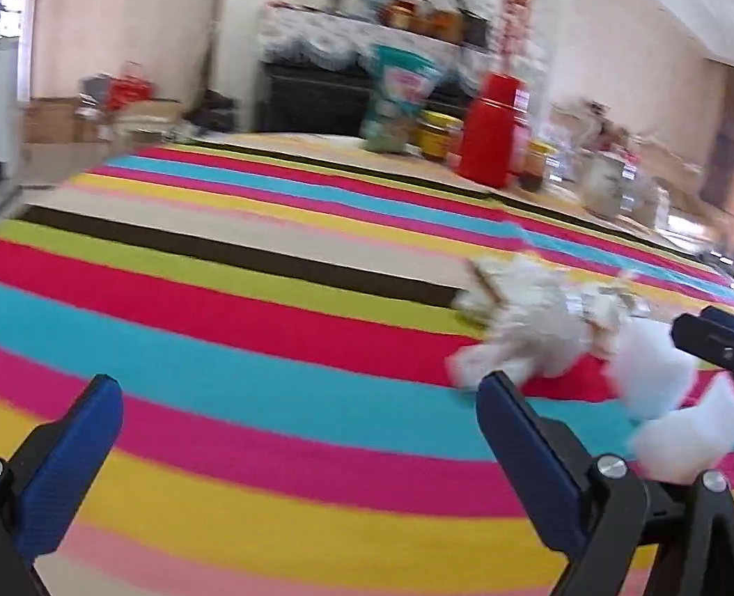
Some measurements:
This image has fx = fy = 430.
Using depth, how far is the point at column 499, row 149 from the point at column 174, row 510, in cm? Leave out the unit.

81

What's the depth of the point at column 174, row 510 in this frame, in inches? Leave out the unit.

6

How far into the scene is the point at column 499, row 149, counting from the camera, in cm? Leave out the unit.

79

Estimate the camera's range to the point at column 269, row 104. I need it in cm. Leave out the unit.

207

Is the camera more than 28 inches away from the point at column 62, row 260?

No

